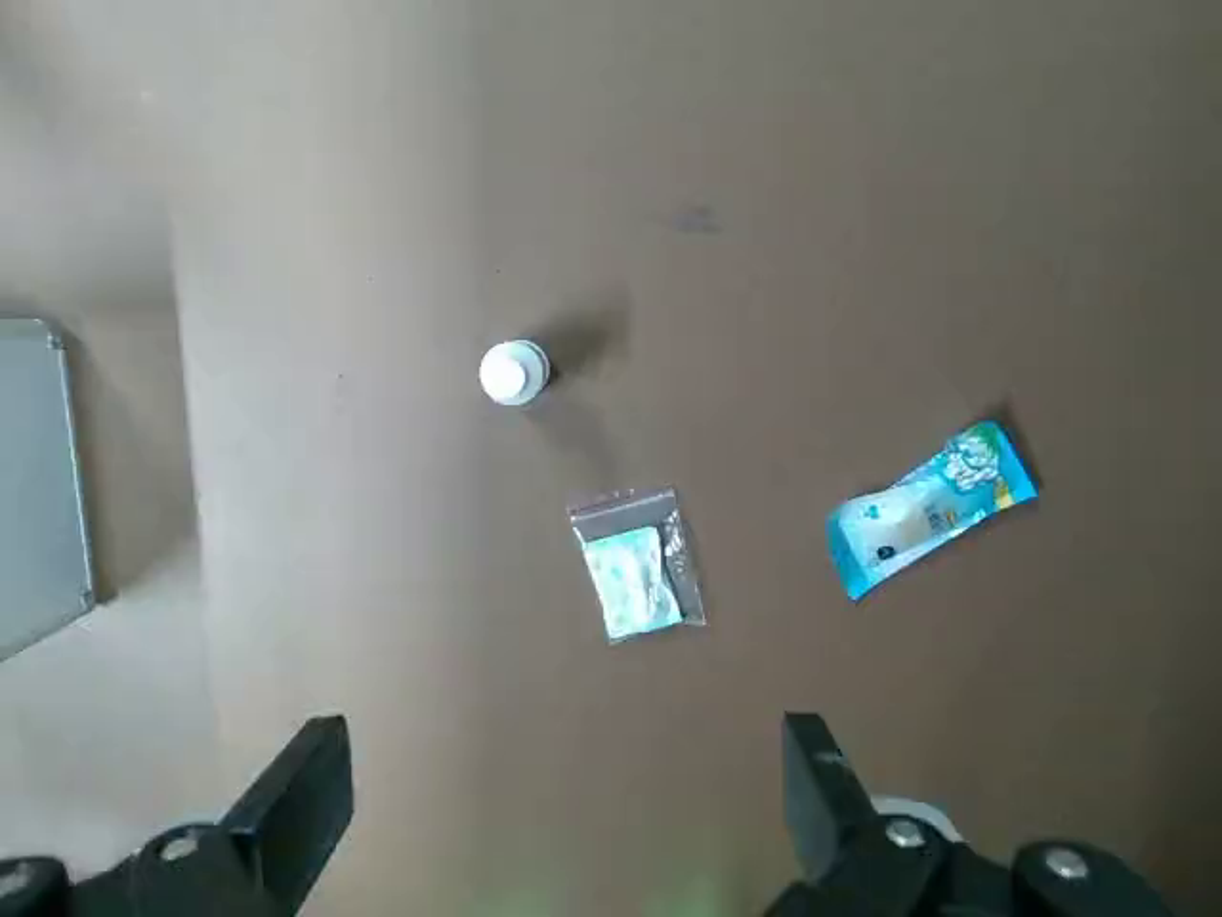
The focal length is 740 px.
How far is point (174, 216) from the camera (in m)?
0.576
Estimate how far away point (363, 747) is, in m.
0.661
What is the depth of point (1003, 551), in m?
0.620
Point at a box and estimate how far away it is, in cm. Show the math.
Location: (39, 488)
Endpoints: (48, 319), (48, 635)
Apparent span = 635 - 319 = 316 px
Real span ~ 24.8 cm
Depth = focal length * real span / apparent span = 740 * 24.8 / 316 = 58.1 cm
